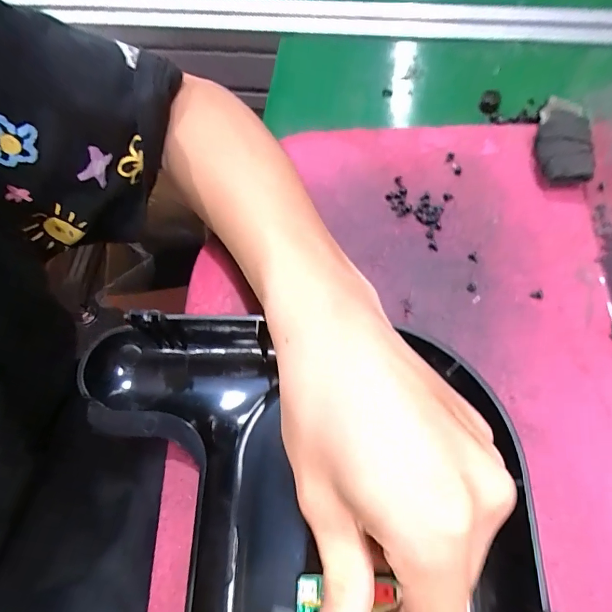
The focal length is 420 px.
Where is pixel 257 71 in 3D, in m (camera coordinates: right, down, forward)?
(-0.045, -0.217, 0.402)

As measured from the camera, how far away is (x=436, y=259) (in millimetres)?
262

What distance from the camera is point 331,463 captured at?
0.446 feet

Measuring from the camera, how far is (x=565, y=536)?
0.658ft

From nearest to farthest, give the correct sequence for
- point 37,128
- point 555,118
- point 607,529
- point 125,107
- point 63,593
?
point 607,529 < point 37,128 < point 125,107 < point 555,118 < point 63,593

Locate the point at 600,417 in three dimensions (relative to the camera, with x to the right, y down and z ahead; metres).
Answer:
(0.155, 0.059, 0.221)

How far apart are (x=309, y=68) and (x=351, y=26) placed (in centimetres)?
4.7

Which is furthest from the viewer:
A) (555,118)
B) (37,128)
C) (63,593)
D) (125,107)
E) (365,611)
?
(63,593)

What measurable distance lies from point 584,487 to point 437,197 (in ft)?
0.60

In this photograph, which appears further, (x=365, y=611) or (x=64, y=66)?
(x=64, y=66)

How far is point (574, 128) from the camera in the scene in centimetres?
27.2

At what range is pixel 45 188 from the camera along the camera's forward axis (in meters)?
0.25

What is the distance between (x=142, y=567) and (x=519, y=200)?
0.40 meters

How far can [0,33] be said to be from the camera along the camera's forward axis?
0.20 meters

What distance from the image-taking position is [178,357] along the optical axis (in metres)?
0.23

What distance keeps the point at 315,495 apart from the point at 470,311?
153mm

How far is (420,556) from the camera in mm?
112

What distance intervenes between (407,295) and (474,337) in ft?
0.15

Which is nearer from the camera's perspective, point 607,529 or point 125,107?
point 607,529

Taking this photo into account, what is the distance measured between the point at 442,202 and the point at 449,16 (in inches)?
7.84

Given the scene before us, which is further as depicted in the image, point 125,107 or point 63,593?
point 63,593

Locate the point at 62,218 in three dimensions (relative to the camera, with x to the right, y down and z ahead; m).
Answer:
(-0.161, -0.057, 0.277)

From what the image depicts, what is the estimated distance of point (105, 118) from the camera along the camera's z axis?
0.797 ft
